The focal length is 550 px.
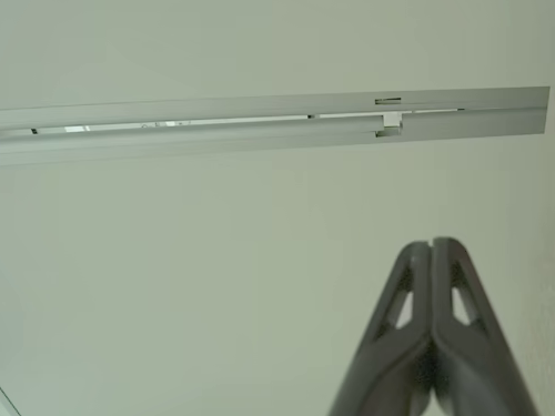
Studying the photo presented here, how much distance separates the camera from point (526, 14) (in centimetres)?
63.2

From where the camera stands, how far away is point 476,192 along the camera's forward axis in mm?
770

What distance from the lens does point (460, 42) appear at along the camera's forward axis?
668 millimetres

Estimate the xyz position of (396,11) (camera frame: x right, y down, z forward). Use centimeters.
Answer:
(14.4, -24.0, 65.8)

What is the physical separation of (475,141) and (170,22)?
41.1 centimetres

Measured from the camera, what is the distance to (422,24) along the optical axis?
2.174 ft

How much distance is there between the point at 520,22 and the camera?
638mm

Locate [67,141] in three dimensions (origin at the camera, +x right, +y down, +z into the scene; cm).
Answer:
(-25.5, -8.3, 76.7)

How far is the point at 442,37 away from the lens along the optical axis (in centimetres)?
66.7

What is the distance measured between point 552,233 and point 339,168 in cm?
41.1

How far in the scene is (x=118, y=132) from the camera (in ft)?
2.484

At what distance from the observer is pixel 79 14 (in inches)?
27.30

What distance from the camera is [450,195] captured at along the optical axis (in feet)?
2.543

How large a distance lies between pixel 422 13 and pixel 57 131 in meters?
0.478

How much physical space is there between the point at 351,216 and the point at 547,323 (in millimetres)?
428

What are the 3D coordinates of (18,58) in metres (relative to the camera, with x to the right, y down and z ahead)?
(-0.298, -0.177, 0.733)
